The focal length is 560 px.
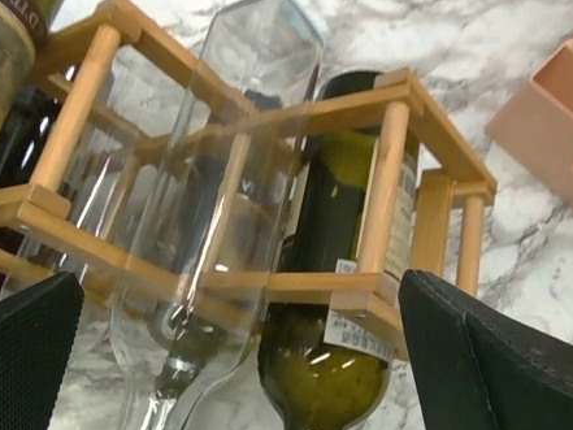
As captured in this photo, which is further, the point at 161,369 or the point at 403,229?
the point at 403,229

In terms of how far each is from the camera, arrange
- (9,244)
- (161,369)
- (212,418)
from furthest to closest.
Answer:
(212,418)
(9,244)
(161,369)

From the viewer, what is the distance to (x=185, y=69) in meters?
0.316

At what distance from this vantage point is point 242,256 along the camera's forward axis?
25.8 centimetres

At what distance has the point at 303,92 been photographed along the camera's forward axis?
30.9 cm

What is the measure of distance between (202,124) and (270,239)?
0.070 metres

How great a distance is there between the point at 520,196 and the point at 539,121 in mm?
77

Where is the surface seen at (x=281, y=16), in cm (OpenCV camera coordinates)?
(-0.3, -10.7, 30.2)

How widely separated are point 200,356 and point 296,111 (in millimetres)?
140

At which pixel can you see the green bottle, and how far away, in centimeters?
[334,348], 29.0 centimeters

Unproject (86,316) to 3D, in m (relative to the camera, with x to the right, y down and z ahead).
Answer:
(-0.162, 0.082, 0.448)

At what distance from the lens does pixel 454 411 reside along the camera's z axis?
4.46 inches

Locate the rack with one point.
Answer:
(78,101)

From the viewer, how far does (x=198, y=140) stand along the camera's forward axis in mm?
282

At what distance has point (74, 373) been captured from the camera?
43.1 centimetres

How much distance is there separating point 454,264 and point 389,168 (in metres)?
0.272

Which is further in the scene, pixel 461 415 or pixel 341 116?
pixel 341 116

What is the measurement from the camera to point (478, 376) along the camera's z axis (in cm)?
10.1

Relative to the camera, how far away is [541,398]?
0.260 feet
